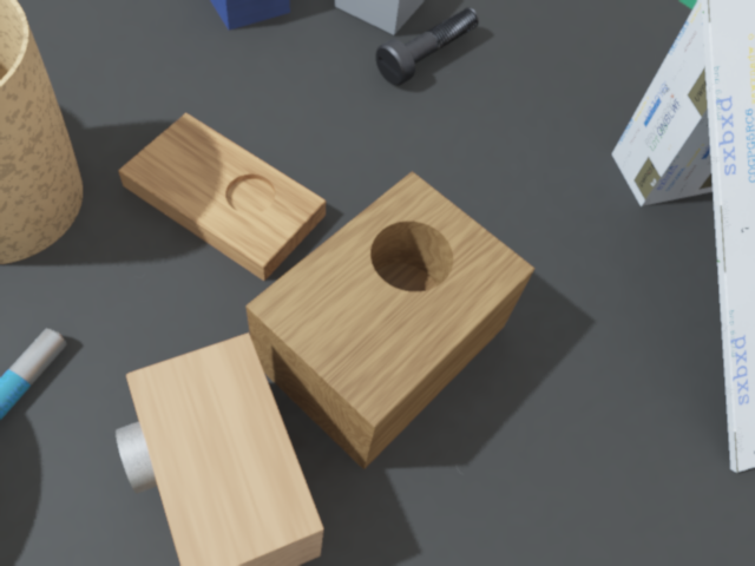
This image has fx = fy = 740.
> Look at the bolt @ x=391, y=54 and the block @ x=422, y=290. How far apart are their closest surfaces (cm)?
9.3 cm.
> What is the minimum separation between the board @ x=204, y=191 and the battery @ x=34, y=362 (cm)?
7.3 cm.
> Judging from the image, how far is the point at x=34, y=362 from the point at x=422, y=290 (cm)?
15.9 cm.
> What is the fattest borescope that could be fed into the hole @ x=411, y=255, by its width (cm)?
3.2 cm.
